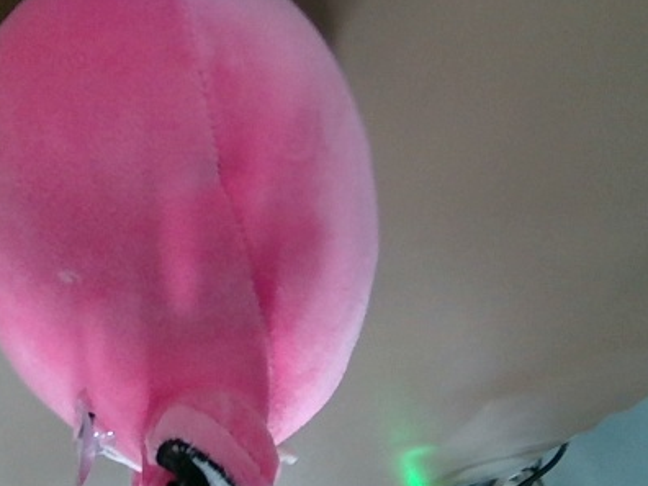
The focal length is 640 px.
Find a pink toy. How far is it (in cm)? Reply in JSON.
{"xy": [166, 223], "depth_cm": 13.8}
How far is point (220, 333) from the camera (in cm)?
13.7
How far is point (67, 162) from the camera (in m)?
0.14
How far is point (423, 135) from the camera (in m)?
0.34
